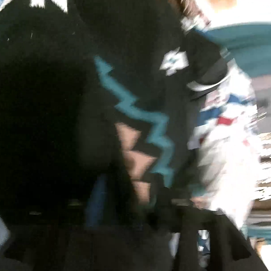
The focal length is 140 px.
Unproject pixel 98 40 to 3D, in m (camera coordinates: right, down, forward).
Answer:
(-0.039, -0.103, 0.119)

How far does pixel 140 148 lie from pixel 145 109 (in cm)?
5.5

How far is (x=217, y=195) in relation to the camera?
307 millimetres

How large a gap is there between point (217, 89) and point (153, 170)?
1.108ft

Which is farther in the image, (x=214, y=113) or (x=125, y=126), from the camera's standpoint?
(x=214, y=113)

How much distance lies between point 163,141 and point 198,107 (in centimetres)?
20.4

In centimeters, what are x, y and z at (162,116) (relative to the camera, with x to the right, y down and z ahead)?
(4.2, -3.0, 20.6)

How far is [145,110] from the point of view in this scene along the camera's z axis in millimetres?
184

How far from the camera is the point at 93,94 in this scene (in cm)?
13.2

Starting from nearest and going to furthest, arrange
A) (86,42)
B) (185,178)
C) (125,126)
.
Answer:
(86,42) → (125,126) → (185,178)

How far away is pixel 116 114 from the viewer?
15.2 centimetres

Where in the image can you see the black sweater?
[44, 103]

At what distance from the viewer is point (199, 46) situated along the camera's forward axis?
0.313 metres

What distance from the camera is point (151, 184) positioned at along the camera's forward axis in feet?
0.585

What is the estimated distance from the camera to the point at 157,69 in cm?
19.6

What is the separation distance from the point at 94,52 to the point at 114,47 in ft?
0.090

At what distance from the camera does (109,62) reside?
0.463 feet

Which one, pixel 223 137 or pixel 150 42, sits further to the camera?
pixel 223 137
